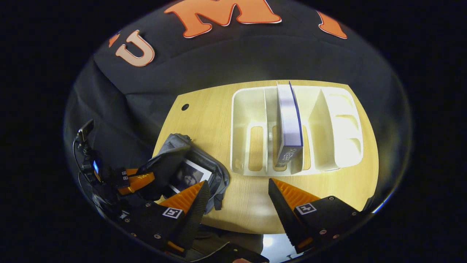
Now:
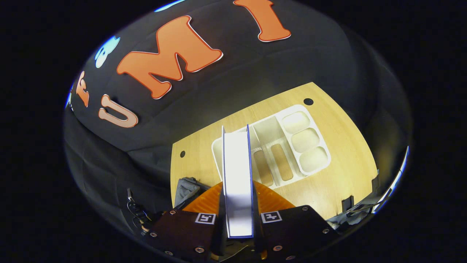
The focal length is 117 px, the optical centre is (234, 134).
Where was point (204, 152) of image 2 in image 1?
[212, 111]
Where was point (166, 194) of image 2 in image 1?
[148, 151]
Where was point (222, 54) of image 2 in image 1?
[280, 20]
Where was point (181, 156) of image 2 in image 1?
[183, 109]
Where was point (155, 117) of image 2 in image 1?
[174, 59]
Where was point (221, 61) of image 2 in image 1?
[276, 25]
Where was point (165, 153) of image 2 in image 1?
[165, 104]
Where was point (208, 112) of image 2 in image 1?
[234, 69]
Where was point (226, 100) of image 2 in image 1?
[261, 63]
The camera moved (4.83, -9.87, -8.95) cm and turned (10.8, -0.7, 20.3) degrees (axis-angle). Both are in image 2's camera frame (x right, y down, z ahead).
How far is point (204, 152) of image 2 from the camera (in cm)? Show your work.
Same point in image 1: (212, 111)
Lens distortion: too large to triangulate
Depth by eye ≈ 67.9 cm
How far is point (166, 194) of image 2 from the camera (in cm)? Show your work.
Same point in image 1: (148, 151)
Lens distortion: too large to triangulate
Depth by eye ≈ 92.5 cm
